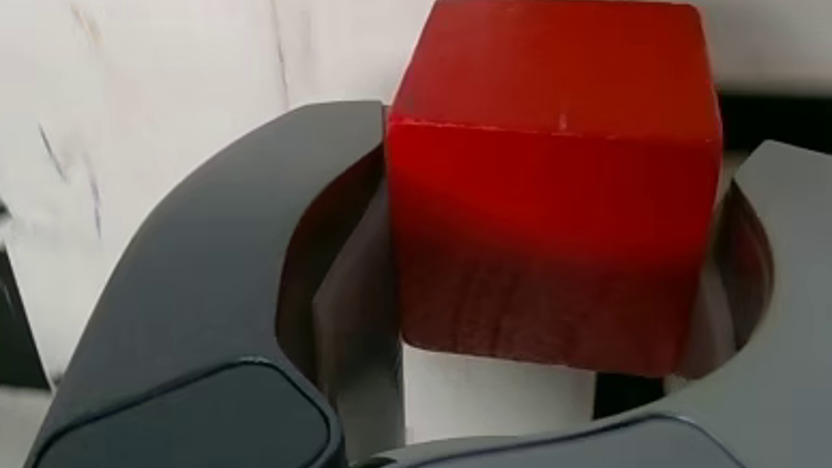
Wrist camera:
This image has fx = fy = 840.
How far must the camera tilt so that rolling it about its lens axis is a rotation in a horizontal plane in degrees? 31
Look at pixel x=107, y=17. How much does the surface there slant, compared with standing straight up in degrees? 90
